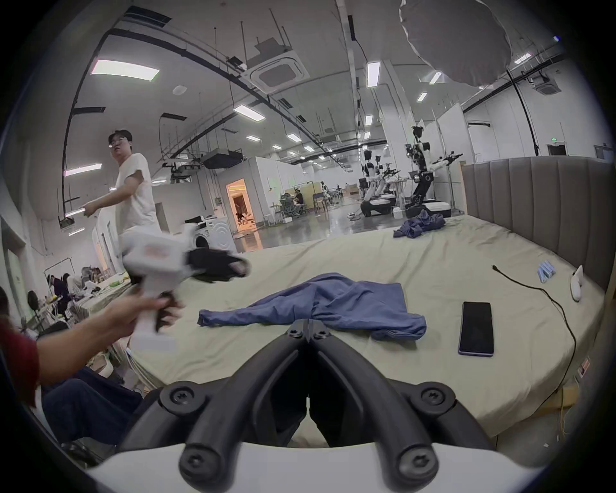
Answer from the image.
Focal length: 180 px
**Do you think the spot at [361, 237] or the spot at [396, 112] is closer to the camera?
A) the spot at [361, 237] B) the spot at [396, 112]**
A)

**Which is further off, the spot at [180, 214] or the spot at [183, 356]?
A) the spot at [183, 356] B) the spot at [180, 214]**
B)

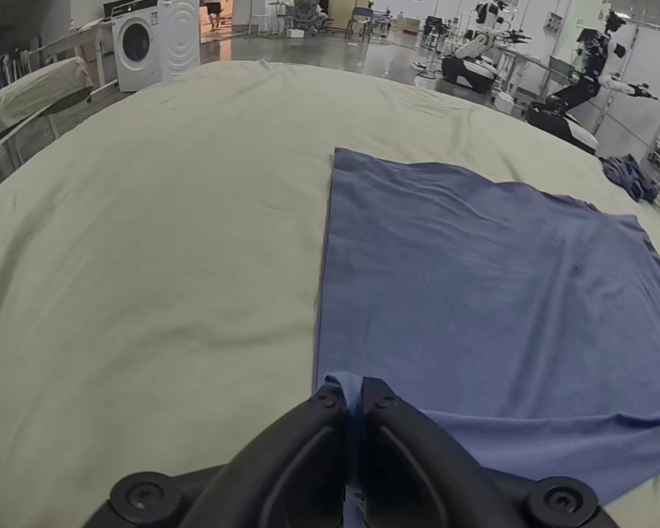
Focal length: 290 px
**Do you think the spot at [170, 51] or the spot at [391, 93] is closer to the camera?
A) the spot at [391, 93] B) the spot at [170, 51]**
A)

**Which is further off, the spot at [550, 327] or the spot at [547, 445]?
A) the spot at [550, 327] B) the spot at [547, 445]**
A)

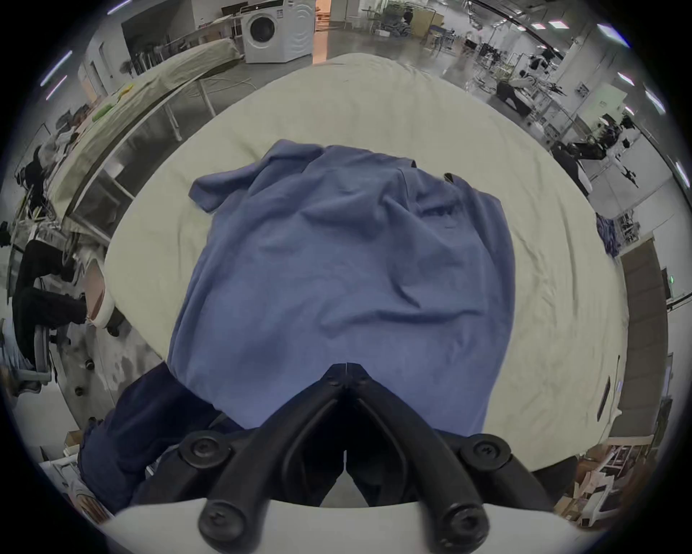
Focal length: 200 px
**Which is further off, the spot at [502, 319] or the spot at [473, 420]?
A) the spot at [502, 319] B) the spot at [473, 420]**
A)

